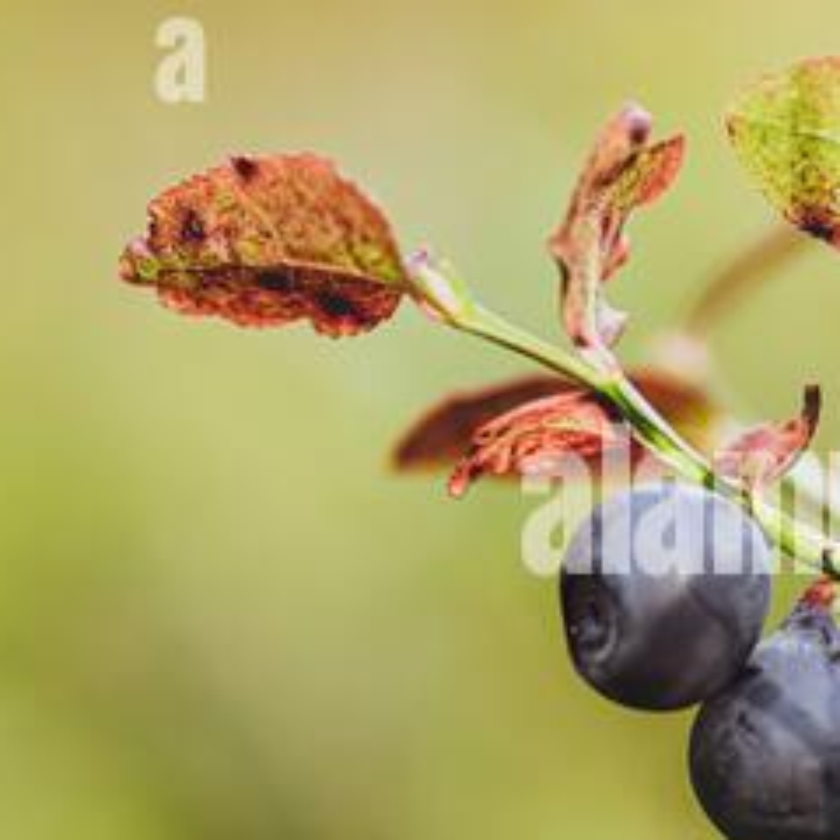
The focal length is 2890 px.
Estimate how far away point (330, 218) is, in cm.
10.5
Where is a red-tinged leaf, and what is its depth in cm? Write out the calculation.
Position in the image: (516, 393)
Edges: (400, 439), (701, 390)
Apparent span = √((701 − 400)² + (439 − 390)²) = 305 px
Real span ≈ 1.3 cm
Depth = focal length × real span / apparent span = 2890 × 1.3 / 305 = 12.3 cm
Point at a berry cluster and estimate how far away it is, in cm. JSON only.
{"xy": [750, 691], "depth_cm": 11.4}
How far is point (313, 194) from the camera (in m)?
0.10
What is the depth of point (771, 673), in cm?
11.4
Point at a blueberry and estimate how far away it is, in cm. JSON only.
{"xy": [810, 743], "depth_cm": 11.3}
